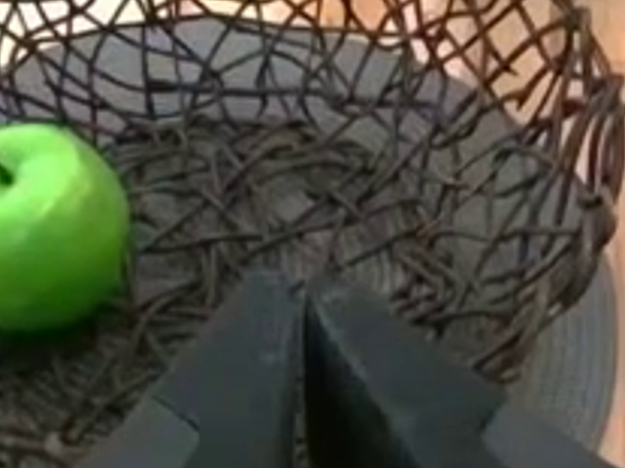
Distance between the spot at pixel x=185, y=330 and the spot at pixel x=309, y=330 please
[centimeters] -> About 30.6 centimeters.
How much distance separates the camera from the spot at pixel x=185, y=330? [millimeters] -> The depth is 393 millimeters.
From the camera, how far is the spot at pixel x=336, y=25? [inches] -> The depth is 20.4 inches.
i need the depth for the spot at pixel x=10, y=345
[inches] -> The depth is 15.0 inches.
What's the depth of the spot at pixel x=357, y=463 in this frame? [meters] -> It's about 0.082 meters away.
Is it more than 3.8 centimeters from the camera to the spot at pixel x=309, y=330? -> Yes.
